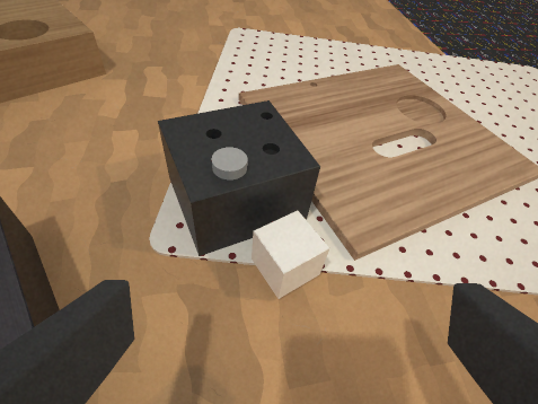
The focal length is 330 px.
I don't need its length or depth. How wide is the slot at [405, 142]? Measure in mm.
25

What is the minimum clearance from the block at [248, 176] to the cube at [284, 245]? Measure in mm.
11

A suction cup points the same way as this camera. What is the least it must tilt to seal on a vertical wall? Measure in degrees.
49

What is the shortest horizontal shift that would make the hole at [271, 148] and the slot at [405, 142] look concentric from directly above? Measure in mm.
145

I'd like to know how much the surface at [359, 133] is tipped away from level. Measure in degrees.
0

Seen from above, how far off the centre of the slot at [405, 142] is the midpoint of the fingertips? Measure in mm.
225

